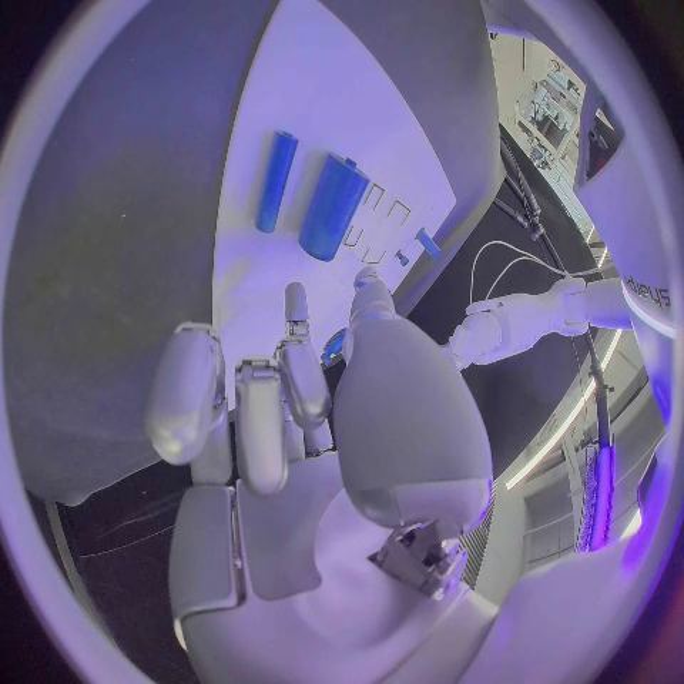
Where in the image do you see a thin cylinder, and how far from the camera (in centimeters)?
(x=274, y=180), 9 centimetres
Point to the thick cylinder.
(x=331, y=207)
